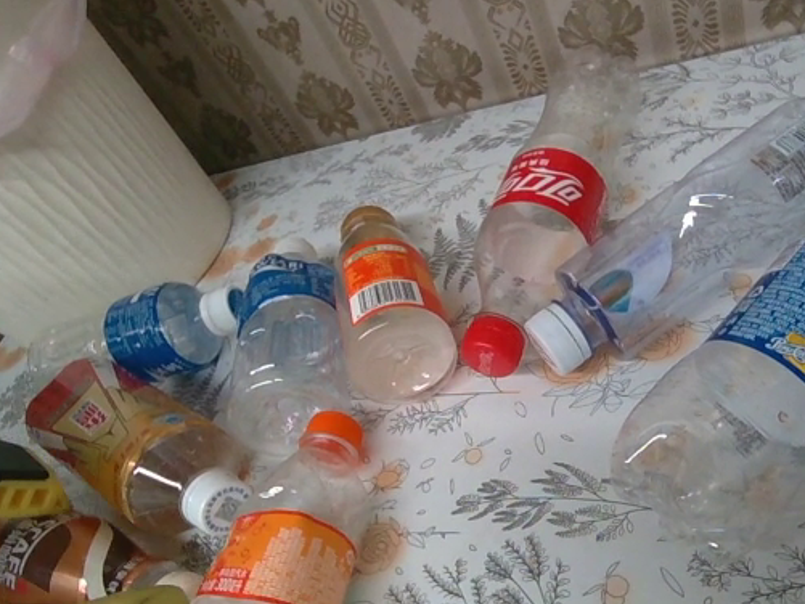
With 12 o'clock as straight ahead, which is closer to the direction of the white cap at <559, 339> for a viewer in front of the camera looking back at it: 9 o'clock or 3 o'clock?
Options: 3 o'clock | 9 o'clock
9 o'clock
To move the white cap at <559, 339> to the centre of the picture, should it be slid right or left?
Options: left | right
left
